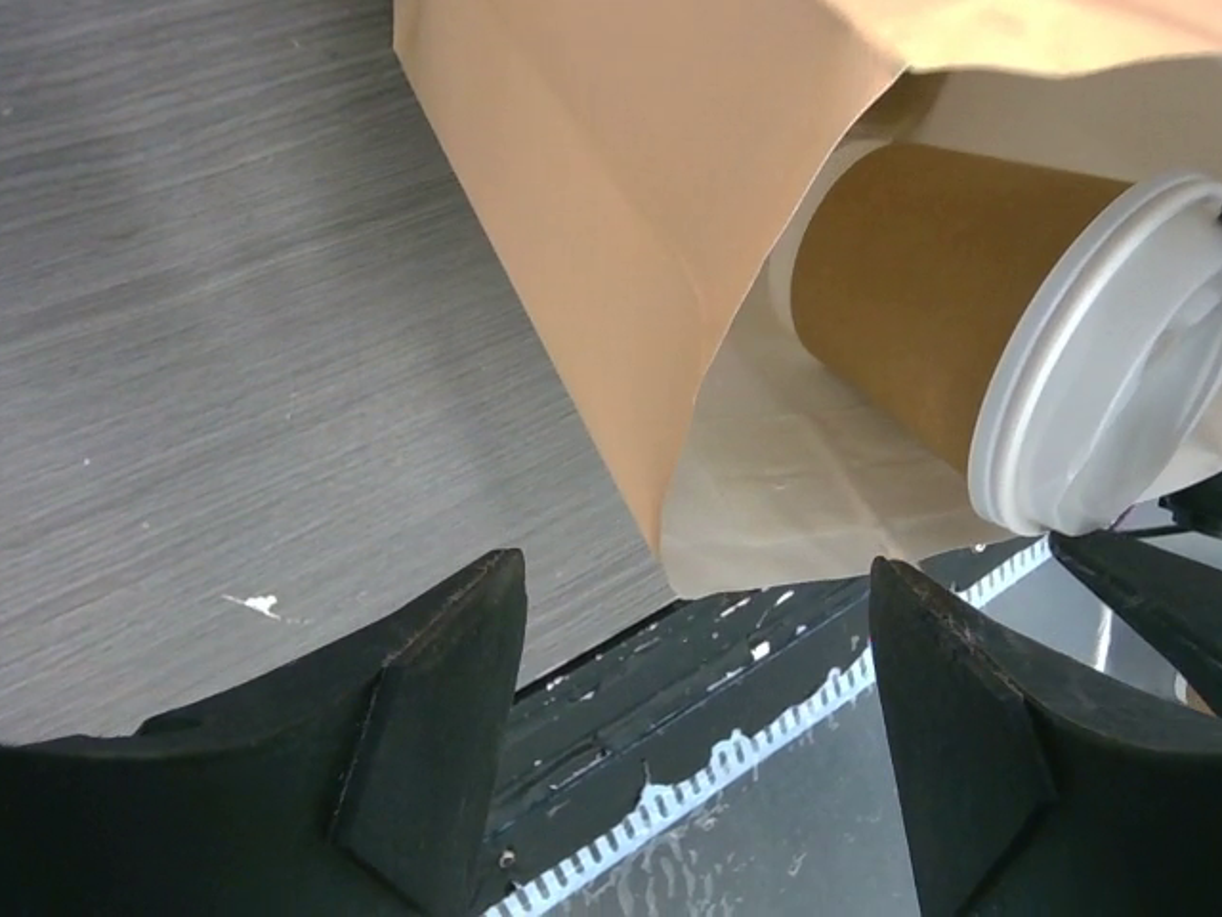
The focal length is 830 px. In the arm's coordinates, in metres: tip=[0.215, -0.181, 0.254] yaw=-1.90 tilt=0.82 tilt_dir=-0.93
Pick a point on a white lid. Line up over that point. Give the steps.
White lid: at (1144, 306)
Spot straight below the gripper: (406, 397)
Offset right in the image ≈ 0.094 m
Offset up in the image ≈ 0.045 m
Image right, in the arm's axes = (cos(yaw), sin(yaw)) = (cos(-1.90), sin(-1.90)) = (-0.323, -0.946)
Image up, in the arm's axes = (-sin(yaw), cos(yaw)) = (0.946, -0.323)
Move = offset right × image right + offset up × image up = 0.094 × (-0.323, -0.946) + 0.045 × (0.946, -0.323) = (0.012, -0.103) m
Goal = tip + move = (0.215, -0.181) + (0.012, -0.103) = (0.227, -0.284) m
Length of the move = √(0.012² + (-0.103)²) = 0.104 m
Lined up already (within 0.02 m)? 0.104 ≥ 0.02, so no
